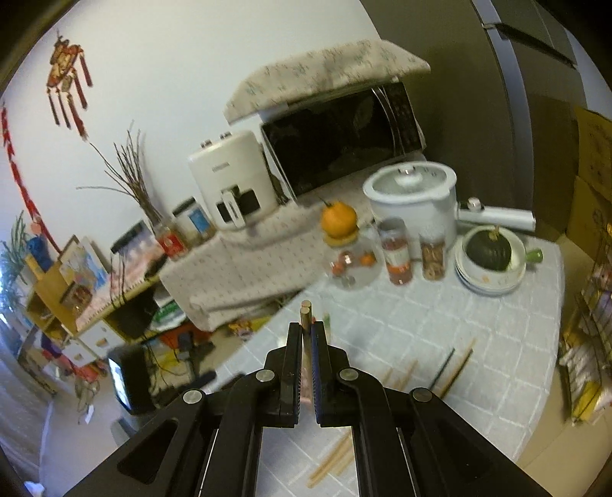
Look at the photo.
What's the z-distance of the spot at (236, 166) from the camera? Answer: 0.62 metres.
Please tell me the depth of the spot at (316, 246) as seen from the camera. Answer: 0.78 metres.
How far is the spot at (474, 409) from me, looking through this camera? Answer: 0.25 metres.
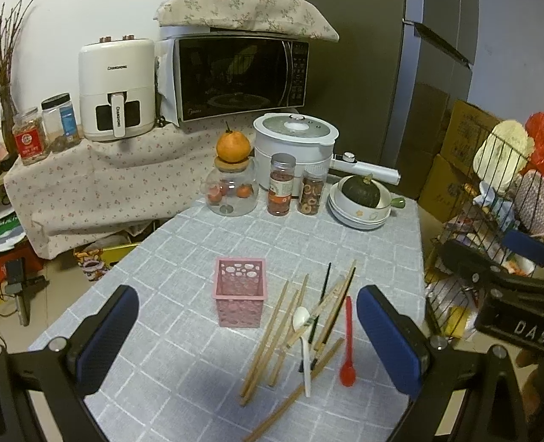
What's the z-distance of the spot at (327, 335) from the camera? Answer: 0.41 metres.
Please tell me the depth of the spot at (309, 195) as seen from the camera. Answer: 0.64 metres.
How far is the spot at (277, 145) from me, looking through this camera? Answer: 0.61 metres.
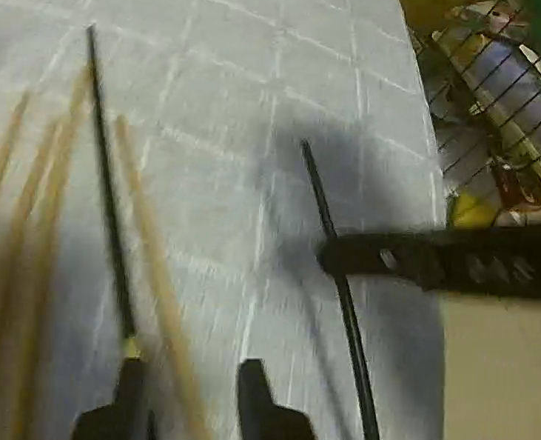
What's the z-distance of the spot at (369, 74) from the camera? Answer: 0.37 metres.
Please tell me the depth of the spot at (149, 190) as seen from the camera. Answer: 0.22 metres.
How far is the spot at (426, 109) from me, looking through this camera? Answer: 0.39 metres.
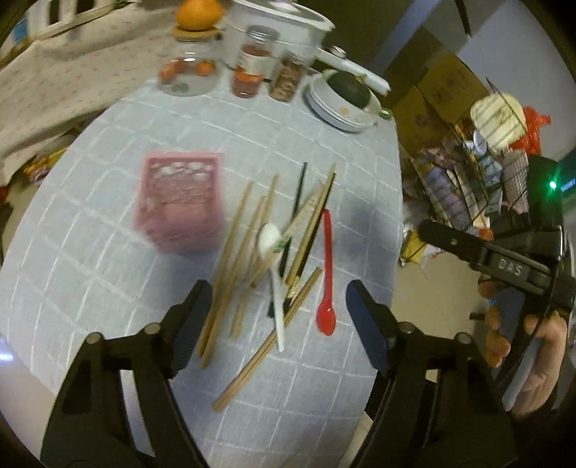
What's the z-distance of the spot at (303, 346) from the camera? Answer: 0.24 metres.
Please tell me the depth of the spot at (189, 200) as seen from the camera. Answer: 0.24 metres.
How far is the spot at (376, 244) from me, looking through this camera? Answer: 0.35 metres.
